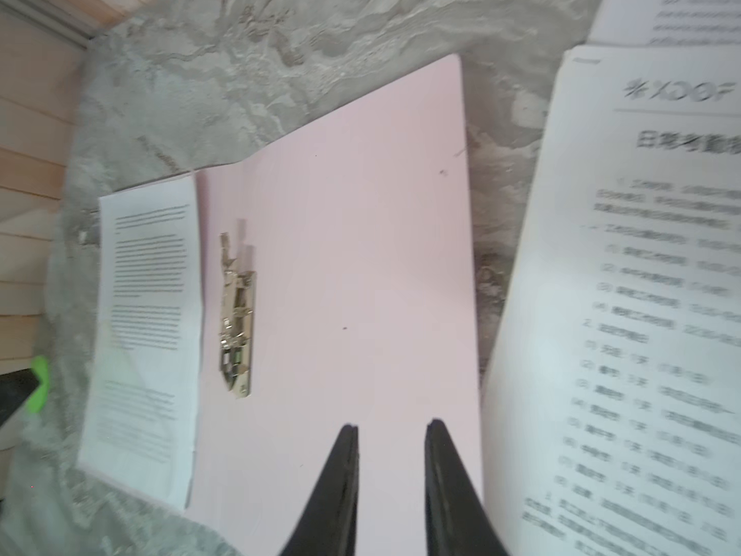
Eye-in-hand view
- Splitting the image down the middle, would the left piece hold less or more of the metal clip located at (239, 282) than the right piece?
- more
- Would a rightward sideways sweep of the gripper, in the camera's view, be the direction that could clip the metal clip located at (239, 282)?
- no
